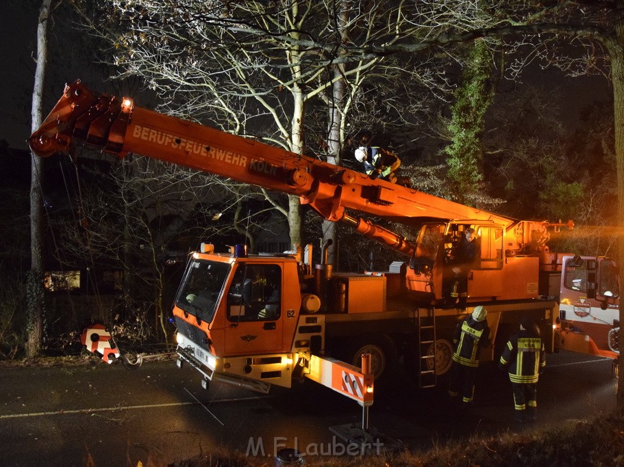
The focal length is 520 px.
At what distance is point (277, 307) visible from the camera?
6764 mm

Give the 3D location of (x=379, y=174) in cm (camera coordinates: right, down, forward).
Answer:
(99, -87, 769)

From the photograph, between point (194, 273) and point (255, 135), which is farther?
point (255, 135)

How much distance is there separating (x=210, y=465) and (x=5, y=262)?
12.2 meters

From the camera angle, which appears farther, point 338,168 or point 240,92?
point 240,92

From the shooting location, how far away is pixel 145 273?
44.2ft

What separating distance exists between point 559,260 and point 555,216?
10.7m

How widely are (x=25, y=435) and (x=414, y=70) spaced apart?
33.9 ft

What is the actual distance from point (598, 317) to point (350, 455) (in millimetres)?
6279

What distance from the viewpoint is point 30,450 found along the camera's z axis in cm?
545

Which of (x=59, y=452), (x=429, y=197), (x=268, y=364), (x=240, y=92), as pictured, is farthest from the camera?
(x=240, y=92)

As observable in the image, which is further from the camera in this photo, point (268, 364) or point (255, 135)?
point (255, 135)

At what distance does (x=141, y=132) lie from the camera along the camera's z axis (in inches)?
220

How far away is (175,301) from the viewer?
309 inches

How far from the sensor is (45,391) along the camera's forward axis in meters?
7.61

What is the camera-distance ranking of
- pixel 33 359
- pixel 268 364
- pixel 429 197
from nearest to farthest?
pixel 268 364, pixel 429 197, pixel 33 359

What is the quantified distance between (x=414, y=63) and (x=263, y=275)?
831 centimetres

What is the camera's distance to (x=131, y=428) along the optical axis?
242 inches

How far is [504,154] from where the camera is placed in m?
18.5

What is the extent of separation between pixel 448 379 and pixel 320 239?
7.48m

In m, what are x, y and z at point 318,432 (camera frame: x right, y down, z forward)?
(0.08, 2.40, 6.31)

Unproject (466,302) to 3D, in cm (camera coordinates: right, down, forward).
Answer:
(251, 112, 849)

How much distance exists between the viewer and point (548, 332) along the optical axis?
31.5ft
